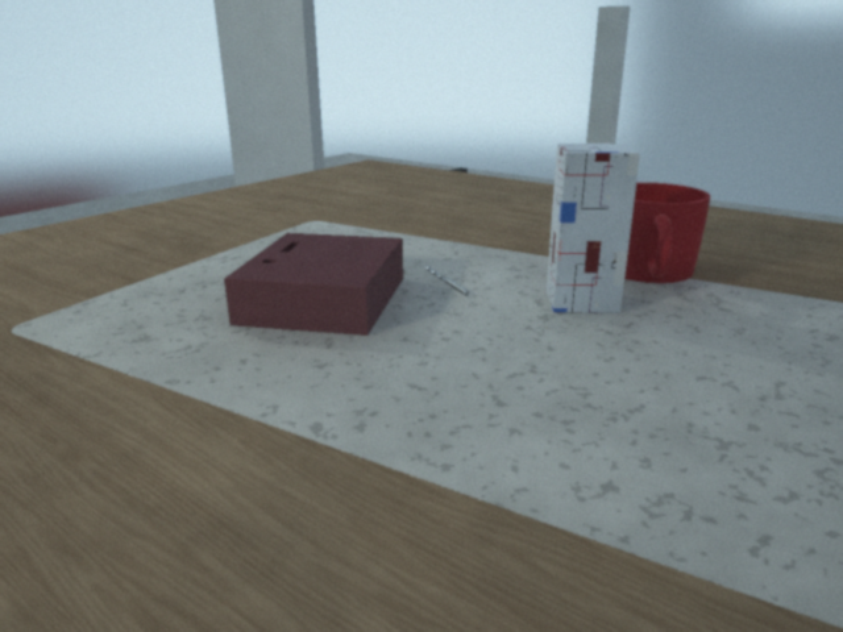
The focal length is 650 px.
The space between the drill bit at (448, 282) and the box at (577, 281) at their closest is 6 cm.
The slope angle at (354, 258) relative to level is 0°.
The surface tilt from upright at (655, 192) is 1°.
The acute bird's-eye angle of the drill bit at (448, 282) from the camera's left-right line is 65°.
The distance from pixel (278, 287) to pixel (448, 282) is 15 cm.
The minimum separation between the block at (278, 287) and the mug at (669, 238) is 17 cm.
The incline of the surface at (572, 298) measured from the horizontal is 90°.
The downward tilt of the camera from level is 23°.
